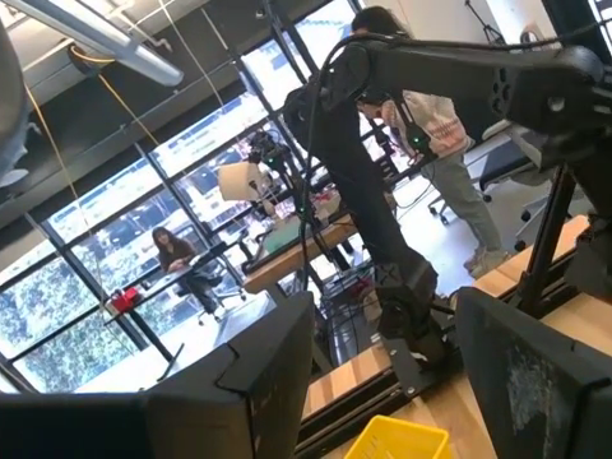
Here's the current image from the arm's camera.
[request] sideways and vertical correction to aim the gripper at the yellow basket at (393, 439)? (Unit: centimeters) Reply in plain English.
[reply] Needs 3.6 cm right and 32.6 cm down to point at the yellow basket.
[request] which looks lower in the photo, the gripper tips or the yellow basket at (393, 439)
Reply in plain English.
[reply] The yellow basket at (393, 439) is lower in the photo.
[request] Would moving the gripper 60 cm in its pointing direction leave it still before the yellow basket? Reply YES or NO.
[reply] NO.
